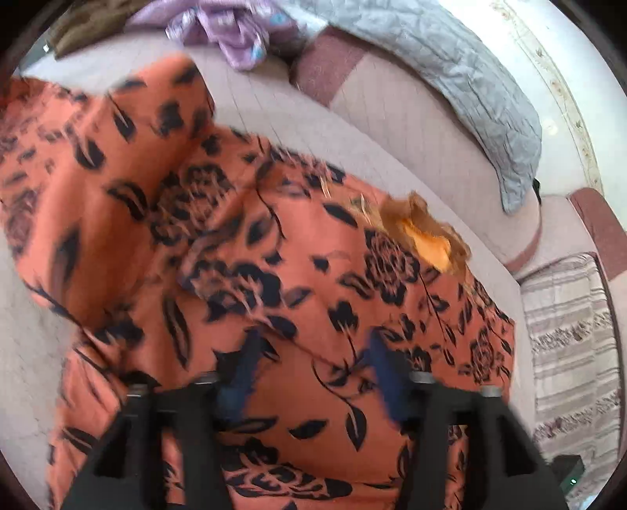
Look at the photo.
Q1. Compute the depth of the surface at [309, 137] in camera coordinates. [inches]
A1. Around 9.1 inches.

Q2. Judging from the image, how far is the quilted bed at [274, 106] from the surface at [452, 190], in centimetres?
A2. Around 42.9 centimetres.

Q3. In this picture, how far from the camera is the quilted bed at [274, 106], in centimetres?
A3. Around 23.1 centimetres.

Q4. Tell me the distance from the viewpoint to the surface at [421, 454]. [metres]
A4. Around 0.041 metres.

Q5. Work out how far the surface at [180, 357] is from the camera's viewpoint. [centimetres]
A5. Around 9.0 centimetres.

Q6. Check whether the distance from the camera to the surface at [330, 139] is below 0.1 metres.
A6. No.

